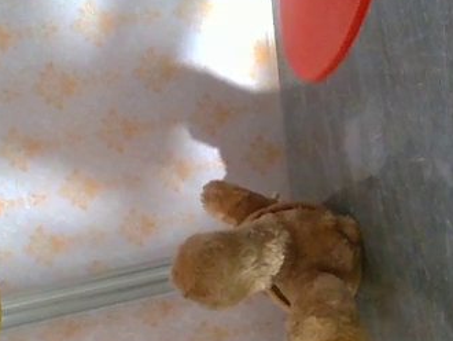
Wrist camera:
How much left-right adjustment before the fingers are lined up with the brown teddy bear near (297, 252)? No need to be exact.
right 42 mm

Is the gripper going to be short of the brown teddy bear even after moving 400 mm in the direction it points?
no

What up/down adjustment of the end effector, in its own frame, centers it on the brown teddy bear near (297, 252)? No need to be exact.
down 267 mm

